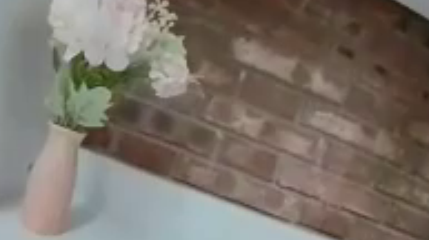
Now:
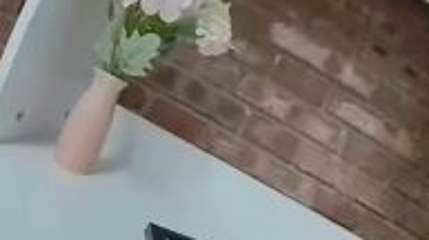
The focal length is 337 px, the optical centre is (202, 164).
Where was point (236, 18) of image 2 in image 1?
[194, 45]
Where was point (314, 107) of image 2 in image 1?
[287, 121]
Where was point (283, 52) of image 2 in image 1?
[247, 68]
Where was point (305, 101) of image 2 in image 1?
[277, 115]
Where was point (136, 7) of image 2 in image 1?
[80, 59]
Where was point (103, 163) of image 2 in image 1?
[74, 216]
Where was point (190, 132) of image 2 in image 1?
[162, 164]
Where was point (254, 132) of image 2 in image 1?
[228, 155]
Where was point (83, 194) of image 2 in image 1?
out of view
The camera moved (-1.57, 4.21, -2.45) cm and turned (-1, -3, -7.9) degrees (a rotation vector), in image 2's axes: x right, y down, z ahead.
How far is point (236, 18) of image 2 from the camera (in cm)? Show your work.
Same point in image 1: (194, 45)
Lens distortion: too large to triangulate
Depth by eye ≈ 58.7 cm
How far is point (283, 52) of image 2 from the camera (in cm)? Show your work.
Same point in image 1: (247, 68)
Lens distortion: too large to triangulate
Depth by eye ≈ 59.2 cm
